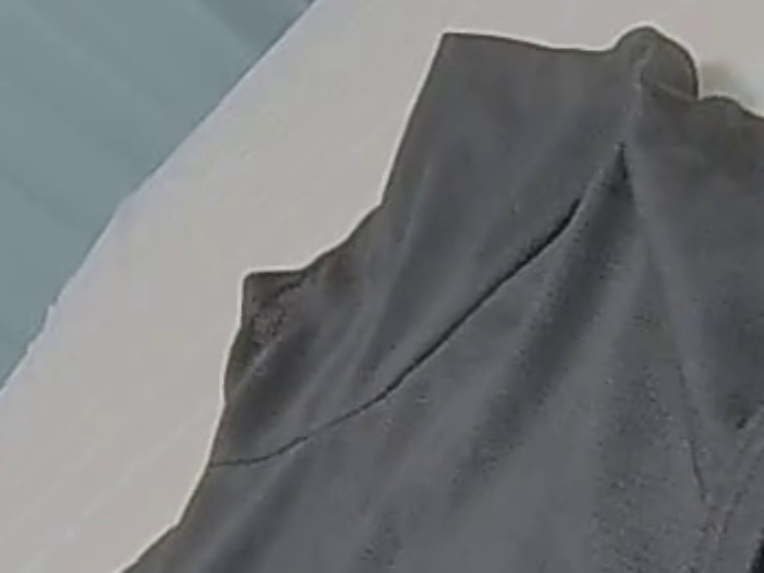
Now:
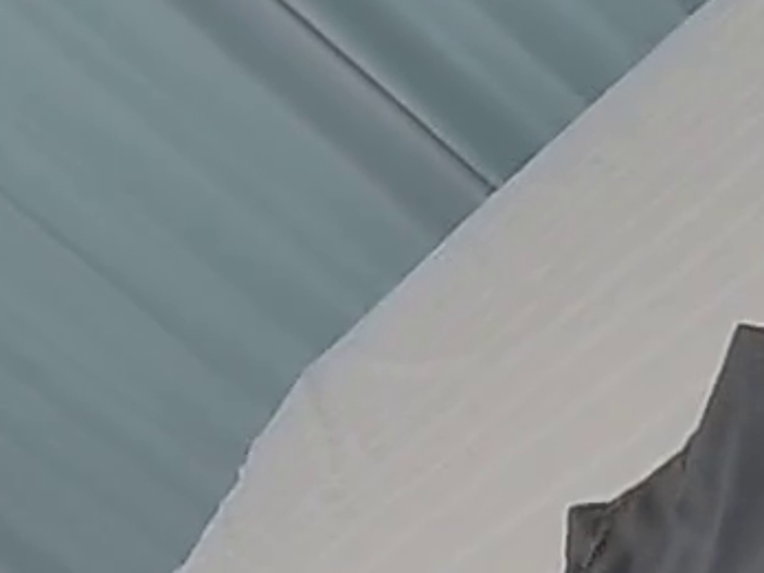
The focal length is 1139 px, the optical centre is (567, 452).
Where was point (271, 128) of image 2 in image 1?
out of view
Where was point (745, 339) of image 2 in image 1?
[451, 50]
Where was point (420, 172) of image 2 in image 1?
out of view
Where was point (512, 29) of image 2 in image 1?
out of view
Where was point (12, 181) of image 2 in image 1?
out of view
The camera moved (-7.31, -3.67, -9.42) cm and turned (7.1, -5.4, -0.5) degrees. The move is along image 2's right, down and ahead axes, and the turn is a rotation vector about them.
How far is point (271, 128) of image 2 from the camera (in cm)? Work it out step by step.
Same point in image 1: out of view, so can't triangulate
Estimated depth ≈ 178.7 cm
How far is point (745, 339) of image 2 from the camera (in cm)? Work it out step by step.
Same point in image 1: (451, 50)
Lens distortion: too large to triangulate
Estimated depth ≈ 45.4 cm
